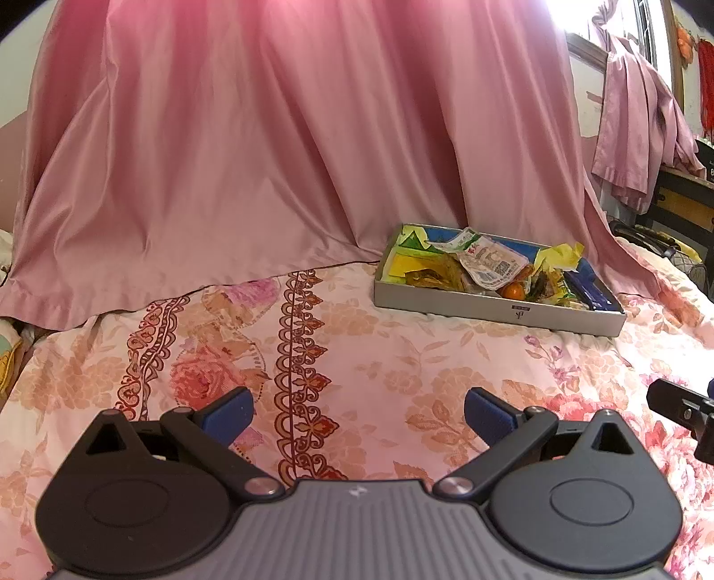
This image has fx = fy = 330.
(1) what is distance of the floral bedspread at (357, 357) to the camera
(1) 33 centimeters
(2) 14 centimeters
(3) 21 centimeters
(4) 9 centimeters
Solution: 1
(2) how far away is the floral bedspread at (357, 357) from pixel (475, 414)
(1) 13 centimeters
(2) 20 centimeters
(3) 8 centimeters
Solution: 2
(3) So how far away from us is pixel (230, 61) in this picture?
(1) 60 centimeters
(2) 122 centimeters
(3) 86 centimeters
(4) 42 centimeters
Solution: 4
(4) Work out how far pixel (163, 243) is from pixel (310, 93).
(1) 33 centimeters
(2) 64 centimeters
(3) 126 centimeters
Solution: 1
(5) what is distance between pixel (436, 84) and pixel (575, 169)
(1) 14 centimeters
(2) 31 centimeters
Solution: 2
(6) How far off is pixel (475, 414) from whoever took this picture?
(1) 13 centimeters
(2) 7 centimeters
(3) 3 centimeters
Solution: 1
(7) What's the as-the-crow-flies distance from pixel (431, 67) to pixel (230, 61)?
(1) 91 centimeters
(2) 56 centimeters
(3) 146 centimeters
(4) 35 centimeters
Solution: 4
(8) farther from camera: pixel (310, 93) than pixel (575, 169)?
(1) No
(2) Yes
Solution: 1
